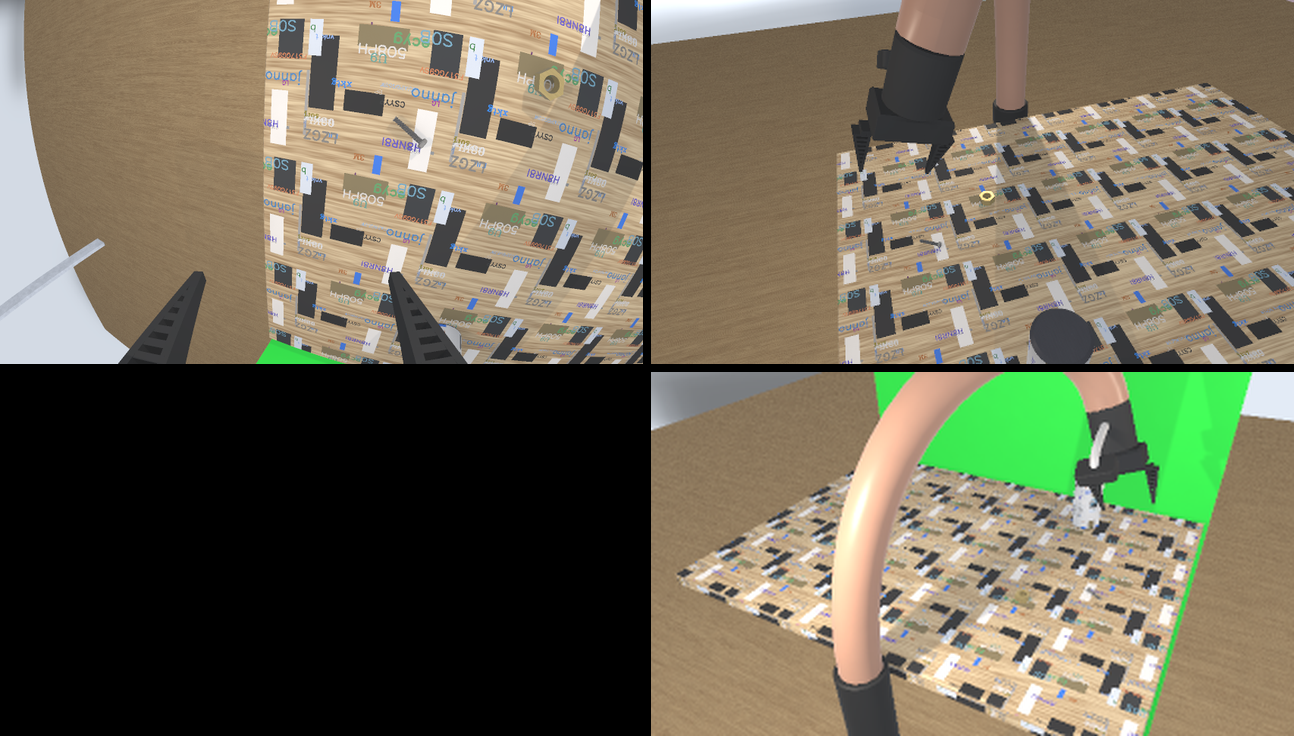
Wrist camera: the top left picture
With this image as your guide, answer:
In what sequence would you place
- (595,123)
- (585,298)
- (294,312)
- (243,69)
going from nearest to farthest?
(595,123) → (585,298) → (294,312) → (243,69)

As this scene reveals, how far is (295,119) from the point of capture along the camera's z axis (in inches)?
12.15

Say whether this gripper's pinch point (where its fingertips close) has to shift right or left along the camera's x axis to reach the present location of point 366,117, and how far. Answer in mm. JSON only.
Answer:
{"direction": "right", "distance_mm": 55}

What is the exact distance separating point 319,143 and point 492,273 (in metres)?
0.246

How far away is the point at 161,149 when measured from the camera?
171.1cm

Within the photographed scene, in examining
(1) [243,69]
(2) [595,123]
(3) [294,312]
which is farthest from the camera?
(1) [243,69]

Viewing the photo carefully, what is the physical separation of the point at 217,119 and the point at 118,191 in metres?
1.329

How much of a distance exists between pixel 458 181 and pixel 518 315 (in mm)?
210

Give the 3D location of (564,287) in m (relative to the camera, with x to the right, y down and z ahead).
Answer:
(0.297, 0.129, 0.266)

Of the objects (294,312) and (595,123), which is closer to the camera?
(595,123)

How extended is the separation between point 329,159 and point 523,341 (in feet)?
1.211

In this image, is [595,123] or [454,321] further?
[454,321]

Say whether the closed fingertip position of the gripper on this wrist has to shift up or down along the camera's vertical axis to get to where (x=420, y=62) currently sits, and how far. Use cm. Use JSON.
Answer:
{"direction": "up", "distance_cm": 14.9}

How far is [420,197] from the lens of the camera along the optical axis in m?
0.294

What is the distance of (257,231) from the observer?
1.665 m

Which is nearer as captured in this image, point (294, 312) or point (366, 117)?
point (366, 117)

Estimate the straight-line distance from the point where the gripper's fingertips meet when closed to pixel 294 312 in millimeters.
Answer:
337

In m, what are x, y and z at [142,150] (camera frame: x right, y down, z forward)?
(-1.219, -0.219, 1.784)

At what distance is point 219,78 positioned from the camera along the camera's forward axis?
4.556ft

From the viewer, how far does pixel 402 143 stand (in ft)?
0.920

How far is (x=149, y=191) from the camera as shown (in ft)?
6.262

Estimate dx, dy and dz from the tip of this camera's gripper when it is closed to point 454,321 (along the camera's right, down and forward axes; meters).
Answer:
(0.185, 0.139, 0.210)

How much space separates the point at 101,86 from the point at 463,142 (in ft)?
7.864

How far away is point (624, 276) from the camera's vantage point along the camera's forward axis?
228mm

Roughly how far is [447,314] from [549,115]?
264 mm

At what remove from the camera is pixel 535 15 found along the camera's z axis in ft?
0.625

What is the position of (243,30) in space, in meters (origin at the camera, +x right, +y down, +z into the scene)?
(-0.364, -0.712, 1.250)
